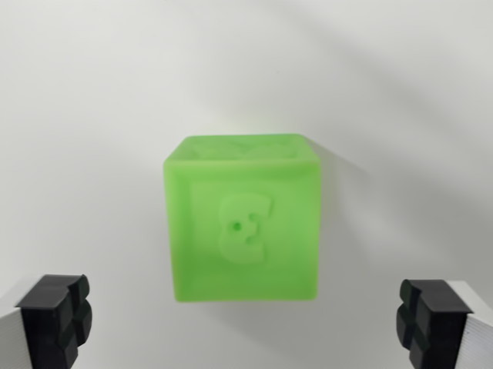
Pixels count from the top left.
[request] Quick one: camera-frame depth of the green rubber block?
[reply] 5.4 inches
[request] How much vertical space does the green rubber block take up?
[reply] 2.1 inches
